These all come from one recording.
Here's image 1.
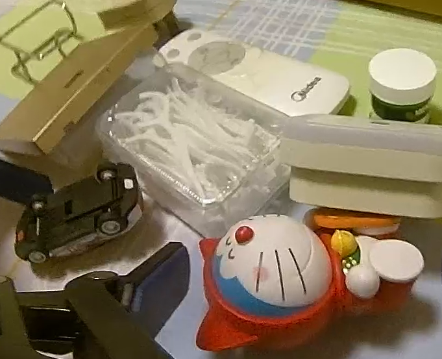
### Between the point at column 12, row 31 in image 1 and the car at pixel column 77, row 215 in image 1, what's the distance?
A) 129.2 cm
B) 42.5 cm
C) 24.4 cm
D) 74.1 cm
C)

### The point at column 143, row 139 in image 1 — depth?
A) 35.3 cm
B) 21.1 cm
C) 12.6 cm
B)

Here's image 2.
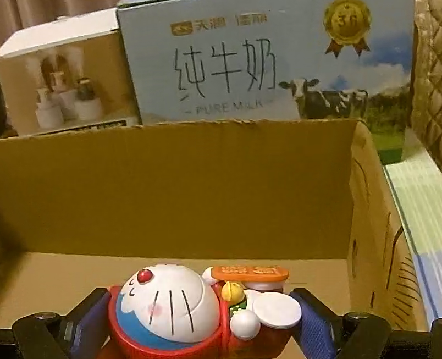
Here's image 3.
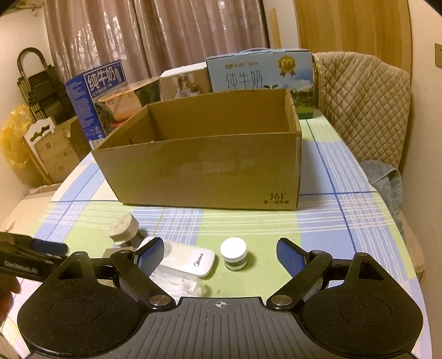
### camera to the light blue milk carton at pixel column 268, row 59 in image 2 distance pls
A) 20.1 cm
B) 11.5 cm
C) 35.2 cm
C)

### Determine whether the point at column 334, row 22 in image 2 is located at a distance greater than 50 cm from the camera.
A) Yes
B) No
B)

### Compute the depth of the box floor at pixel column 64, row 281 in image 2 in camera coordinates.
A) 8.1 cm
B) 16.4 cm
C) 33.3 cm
C)

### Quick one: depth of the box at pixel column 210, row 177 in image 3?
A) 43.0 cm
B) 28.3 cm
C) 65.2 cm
B)

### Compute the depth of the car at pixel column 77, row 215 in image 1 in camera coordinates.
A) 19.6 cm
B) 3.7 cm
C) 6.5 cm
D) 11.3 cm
A)

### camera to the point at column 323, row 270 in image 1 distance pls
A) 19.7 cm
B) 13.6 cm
B)

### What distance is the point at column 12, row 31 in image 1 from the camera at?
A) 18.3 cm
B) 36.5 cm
B)

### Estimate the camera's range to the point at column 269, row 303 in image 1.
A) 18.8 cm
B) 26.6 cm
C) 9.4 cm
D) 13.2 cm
D)

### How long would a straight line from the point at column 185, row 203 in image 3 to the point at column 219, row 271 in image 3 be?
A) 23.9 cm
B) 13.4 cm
B)

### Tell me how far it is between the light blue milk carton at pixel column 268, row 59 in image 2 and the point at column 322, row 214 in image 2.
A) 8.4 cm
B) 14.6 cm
B)

